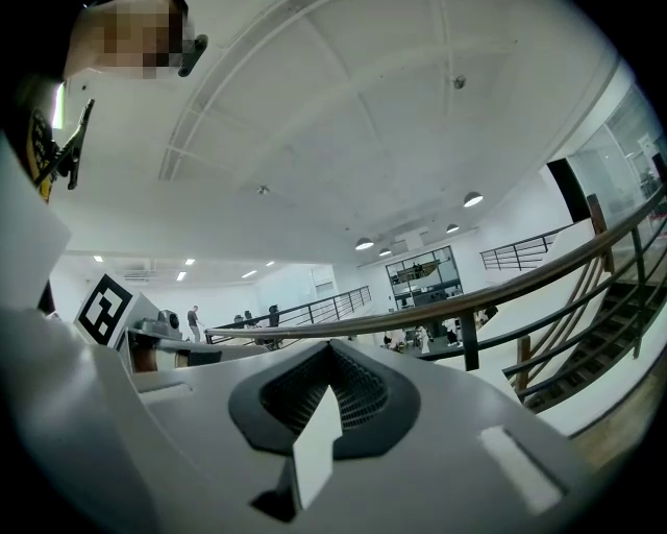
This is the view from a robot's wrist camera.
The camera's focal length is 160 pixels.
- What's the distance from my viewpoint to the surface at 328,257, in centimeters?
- 484.2 centimeters.
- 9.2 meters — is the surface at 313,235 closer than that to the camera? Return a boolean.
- True
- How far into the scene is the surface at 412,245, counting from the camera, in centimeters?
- 581.9 centimeters.
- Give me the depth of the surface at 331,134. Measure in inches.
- 89.2 inches.
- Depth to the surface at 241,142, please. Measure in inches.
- 73.9 inches.
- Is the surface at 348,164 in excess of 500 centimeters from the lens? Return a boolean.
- False
